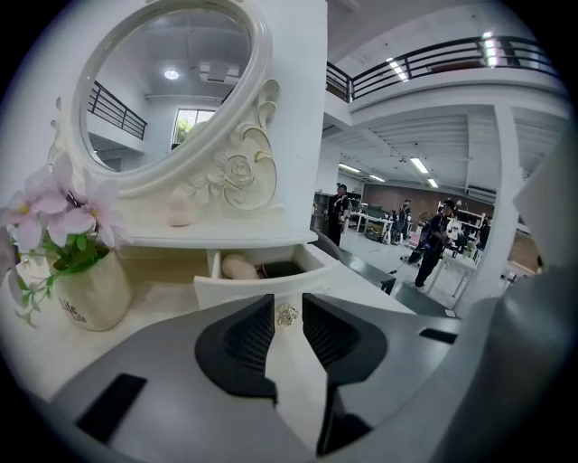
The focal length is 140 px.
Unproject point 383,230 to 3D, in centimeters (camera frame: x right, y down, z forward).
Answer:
(319.6, 4.6, 398.8)

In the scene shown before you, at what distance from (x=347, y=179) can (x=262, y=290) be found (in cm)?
515.0

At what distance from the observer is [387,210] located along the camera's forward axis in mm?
4405

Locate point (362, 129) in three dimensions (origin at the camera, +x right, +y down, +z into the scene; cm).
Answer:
(144.3, -189.2, 207.6)

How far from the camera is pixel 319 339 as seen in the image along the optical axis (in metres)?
0.07

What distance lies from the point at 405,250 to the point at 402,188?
2413 millimetres

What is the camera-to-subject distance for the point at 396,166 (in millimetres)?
3596

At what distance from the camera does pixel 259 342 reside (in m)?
0.07

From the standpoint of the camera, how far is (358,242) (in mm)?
3609

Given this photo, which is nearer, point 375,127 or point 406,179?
point 375,127

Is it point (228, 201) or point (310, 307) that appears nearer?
point (310, 307)

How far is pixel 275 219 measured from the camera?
1.025ft

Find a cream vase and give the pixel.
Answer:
(90, 294)

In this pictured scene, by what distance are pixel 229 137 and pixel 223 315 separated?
28.3 centimetres

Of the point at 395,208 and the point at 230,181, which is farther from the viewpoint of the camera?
the point at 395,208

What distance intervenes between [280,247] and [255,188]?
0.14 metres

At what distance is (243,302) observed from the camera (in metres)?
0.09

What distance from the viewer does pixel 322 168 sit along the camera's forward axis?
3.42m
